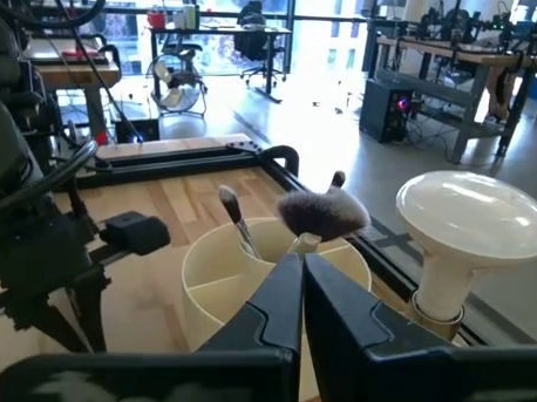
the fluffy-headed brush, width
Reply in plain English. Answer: Measured across, the fluffy-headed brush comes to 3.2 centimetres.
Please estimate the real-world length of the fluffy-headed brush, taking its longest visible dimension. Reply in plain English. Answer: The estimate for the length of the fluffy-headed brush is 5.7 centimetres.
